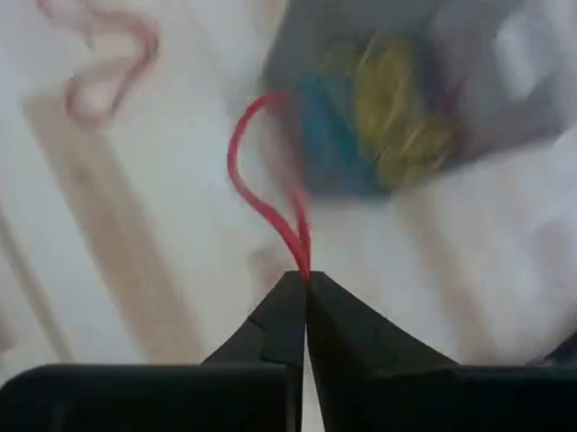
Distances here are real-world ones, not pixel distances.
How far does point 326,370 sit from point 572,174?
0.426 m

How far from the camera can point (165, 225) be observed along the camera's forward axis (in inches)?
10.03

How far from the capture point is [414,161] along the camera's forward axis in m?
0.326

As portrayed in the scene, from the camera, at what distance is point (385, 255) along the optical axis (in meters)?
0.315

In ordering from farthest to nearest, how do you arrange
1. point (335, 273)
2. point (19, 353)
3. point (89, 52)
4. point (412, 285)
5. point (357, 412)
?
point (412, 285), point (335, 273), point (89, 52), point (19, 353), point (357, 412)

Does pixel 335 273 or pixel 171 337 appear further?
pixel 335 273

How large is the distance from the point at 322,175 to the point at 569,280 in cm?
27.6

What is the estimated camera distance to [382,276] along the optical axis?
12.31 inches

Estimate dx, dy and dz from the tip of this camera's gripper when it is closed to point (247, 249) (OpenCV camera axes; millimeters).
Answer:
(-34, 4, 165)

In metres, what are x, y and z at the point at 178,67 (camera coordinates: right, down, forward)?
(-0.076, -0.102, 0.265)

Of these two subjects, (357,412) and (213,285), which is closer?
(357,412)

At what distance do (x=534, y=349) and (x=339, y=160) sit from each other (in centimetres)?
25.5

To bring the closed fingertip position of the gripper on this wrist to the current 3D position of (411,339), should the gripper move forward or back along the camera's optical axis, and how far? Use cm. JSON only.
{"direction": "back", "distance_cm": 4.2}

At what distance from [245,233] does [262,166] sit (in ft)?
0.165

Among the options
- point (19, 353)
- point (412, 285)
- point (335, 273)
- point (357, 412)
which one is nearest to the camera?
point (357, 412)

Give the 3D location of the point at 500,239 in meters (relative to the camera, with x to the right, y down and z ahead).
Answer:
(0.190, 0.021, 0.360)

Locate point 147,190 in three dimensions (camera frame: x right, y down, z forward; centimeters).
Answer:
(-9.3, -1.7, 25.2)

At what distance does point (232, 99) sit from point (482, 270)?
0.258 metres

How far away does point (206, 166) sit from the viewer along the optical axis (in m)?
0.267

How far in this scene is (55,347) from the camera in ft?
0.744

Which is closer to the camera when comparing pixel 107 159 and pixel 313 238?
pixel 107 159

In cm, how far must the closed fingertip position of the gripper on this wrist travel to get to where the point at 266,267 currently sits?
17.1

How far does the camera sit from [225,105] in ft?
0.902

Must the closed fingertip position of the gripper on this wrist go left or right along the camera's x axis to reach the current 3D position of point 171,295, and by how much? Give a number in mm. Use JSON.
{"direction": "left", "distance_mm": 82}

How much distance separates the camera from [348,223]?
30.4 cm

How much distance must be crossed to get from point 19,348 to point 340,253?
220mm

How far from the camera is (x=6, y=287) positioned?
21.9 centimetres
